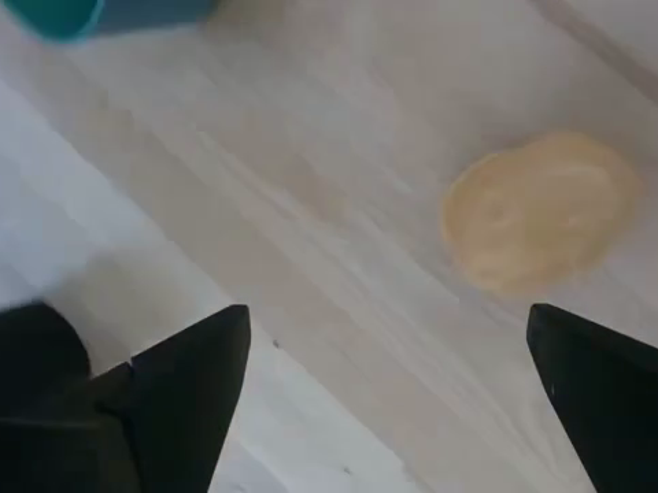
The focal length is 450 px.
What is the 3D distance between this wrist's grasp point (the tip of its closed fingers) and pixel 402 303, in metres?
0.080

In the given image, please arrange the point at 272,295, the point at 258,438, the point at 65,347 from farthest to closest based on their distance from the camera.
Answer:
the point at 65,347, the point at 258,438, the point at 272,295

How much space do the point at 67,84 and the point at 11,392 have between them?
0.628 feet

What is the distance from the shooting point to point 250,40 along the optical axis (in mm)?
180

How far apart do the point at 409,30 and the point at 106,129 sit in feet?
0.561

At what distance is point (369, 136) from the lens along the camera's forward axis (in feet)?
0.555

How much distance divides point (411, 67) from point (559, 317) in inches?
3.92

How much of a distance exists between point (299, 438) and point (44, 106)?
0.237 metres

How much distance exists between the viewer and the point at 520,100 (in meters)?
0.139

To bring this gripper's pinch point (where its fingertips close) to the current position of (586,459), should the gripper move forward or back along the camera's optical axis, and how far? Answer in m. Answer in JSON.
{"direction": "back", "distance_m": 0.025}

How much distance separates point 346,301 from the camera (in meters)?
0.202

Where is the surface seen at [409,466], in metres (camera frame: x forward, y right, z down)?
(0.217, 0.040, 0.109)

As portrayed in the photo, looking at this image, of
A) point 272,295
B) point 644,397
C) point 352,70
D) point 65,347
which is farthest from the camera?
point 65,347

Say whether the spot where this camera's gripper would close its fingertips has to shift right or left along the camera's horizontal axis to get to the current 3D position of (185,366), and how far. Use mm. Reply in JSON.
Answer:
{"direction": "left", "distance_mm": 40}

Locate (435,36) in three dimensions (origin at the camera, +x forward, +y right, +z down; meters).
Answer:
(0.146, 0.035, -0.070)

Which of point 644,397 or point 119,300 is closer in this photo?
point 644,397

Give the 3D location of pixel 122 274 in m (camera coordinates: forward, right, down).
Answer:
(0.279, -0.126, 0.017)

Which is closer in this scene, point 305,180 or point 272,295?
point 305,180

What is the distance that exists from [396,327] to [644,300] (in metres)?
0.093

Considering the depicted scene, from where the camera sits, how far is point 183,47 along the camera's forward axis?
198 millimetres

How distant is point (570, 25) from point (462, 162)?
5.1cm

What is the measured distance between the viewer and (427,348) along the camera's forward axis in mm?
189

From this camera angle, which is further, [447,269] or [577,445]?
[447,269]

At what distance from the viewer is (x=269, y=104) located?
0.612ft

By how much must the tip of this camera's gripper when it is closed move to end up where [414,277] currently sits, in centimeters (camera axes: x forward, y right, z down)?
(7.2, 1.9, -0.8)

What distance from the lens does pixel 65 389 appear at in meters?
0.317

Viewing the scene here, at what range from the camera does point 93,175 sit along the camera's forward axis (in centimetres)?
25.9
